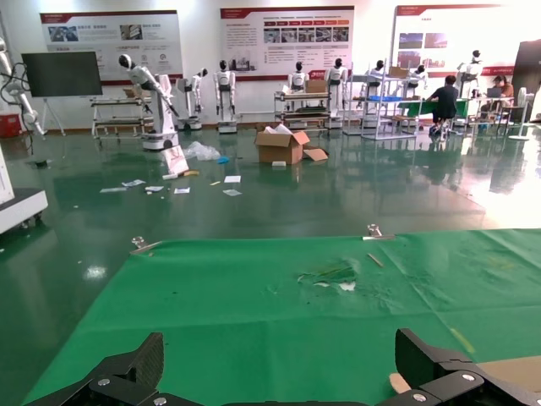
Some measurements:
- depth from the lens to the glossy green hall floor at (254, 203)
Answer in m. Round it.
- 3.2 m
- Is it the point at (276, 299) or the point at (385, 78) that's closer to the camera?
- the point at (276, 299)
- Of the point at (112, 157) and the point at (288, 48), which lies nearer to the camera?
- the point at (112, 157)
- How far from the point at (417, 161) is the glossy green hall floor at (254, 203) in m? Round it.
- 2.6 m
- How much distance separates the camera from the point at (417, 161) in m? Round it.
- 4.5 m
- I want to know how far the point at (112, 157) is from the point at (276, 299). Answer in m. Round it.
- 5.0 m
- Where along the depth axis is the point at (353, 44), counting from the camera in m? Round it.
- 6.1 m
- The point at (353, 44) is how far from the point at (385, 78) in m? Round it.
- 1.2 m
